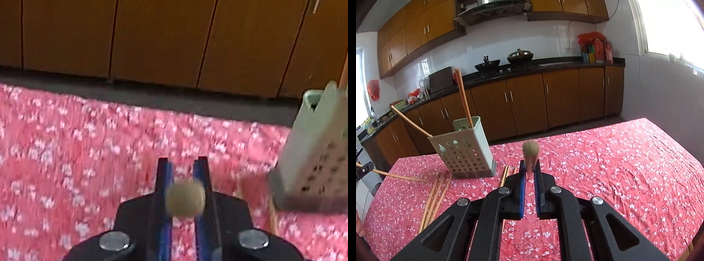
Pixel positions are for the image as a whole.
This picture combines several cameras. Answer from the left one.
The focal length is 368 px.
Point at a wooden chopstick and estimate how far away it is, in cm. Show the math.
Pixel: (184, 198)
Edges: (165, 198), (205, 198)
Apparent size = 205 - 165 = 40 px
True size: about 1.0 cm
Distance = focal length * true size / apparent size = 368 * 1.0 / 40 = 9.2 cm
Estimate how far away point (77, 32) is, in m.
1.42
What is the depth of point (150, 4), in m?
1.39
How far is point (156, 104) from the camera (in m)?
1.55
